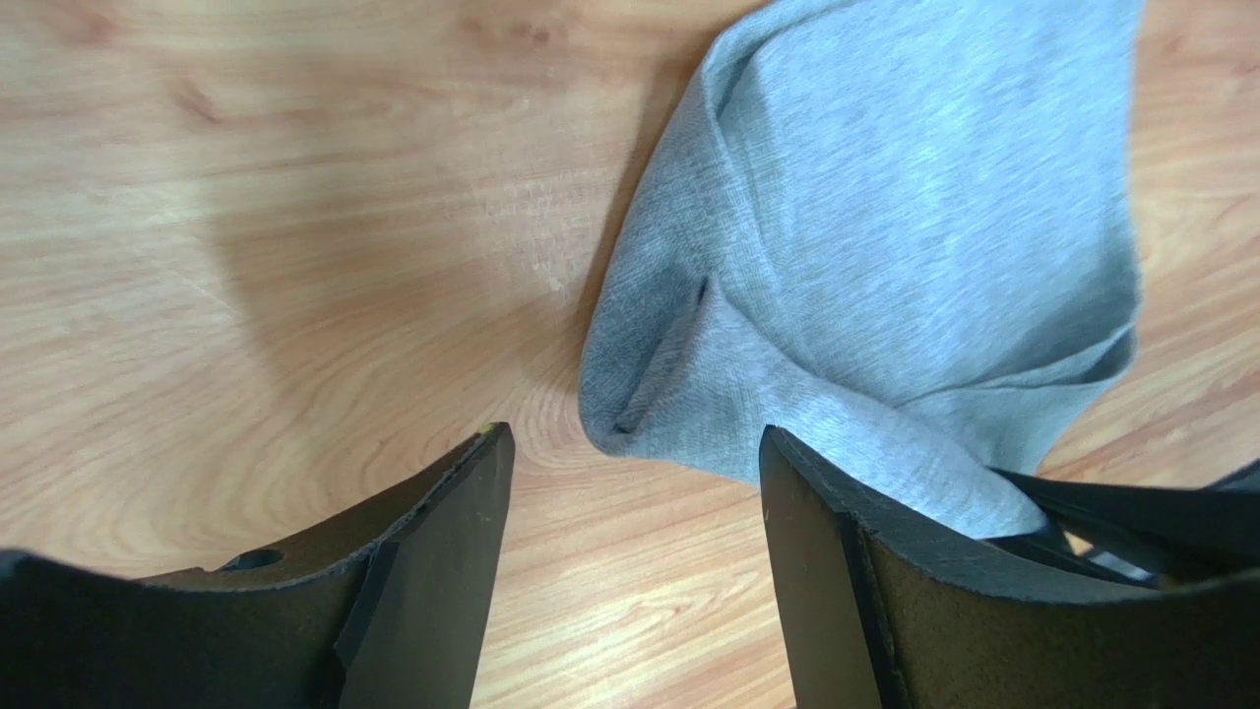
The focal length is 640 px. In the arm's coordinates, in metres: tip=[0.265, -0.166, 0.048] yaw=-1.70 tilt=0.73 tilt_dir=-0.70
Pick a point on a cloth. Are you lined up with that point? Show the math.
Cloth: pixel (868, 296)
Where the gripper would land if it went straight down: (579, 394)
Gap right in the image: about 0.109 m
Gap up in the image: about 0.020 m
Image right, in the arm's axes = (cos(yaw), sin(yaw)) = (cos(-1.70), sin(-1.70)) = (-0.129, -0.992)
Image up, in the arm's axes = (-sin(yaw), cos(yaw)) = (0.992, -0.129)
Move = gap right * image right + gap up * image up = 0.109 * (-0.129, -0.992) + 0.020 * (0.992, -0.129) = (0.006, -0.111) m
New position = tip + move = (0.265, -0.166) + (0.006, -0.111) = (0.271, -0.277) m
Length of the move = sqrt(0.006^2 + (-0.111)^2) = 0.111 m
Lined up (within 0.02 m)? 0.111 >= 0.02, so no
